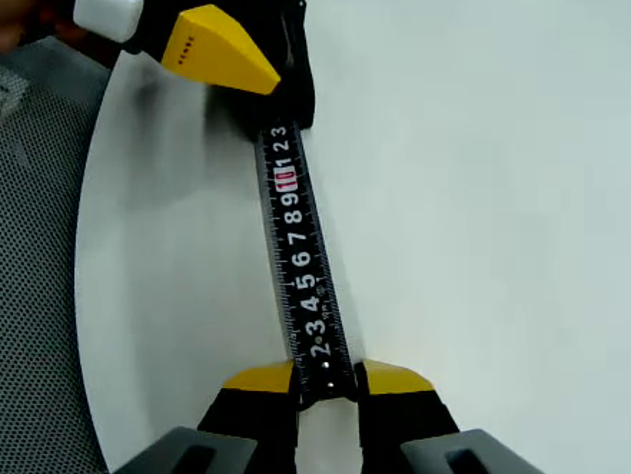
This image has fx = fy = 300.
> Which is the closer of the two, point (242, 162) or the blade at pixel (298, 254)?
the blade at pixel (298, 254)
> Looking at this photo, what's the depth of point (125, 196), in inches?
6.5 inches
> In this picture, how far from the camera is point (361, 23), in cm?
19.1 centimetres
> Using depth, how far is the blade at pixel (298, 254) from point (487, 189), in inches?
4.2 inches
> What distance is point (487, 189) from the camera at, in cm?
14.5 centimetres
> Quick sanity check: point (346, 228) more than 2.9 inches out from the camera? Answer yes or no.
yes
